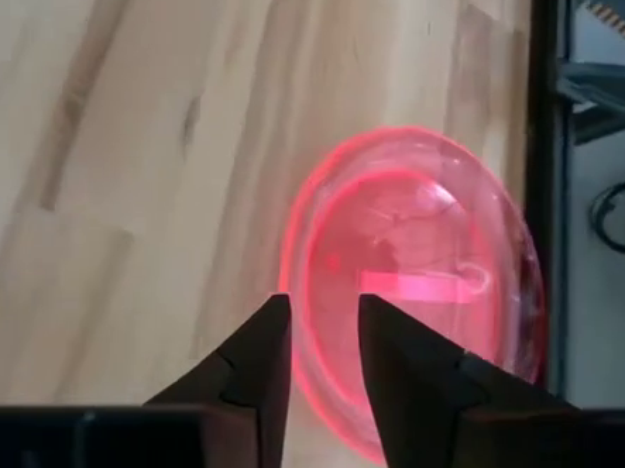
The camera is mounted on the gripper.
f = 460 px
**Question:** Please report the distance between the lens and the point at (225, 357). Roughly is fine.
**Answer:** 3 inches

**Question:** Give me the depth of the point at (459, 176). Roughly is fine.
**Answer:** 10 inches

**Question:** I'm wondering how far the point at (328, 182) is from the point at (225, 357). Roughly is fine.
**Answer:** 6 inches

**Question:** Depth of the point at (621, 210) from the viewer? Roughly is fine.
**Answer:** 75 inches

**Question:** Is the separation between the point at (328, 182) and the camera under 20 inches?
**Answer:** yes

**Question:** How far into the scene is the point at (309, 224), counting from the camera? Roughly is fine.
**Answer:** 8 inches

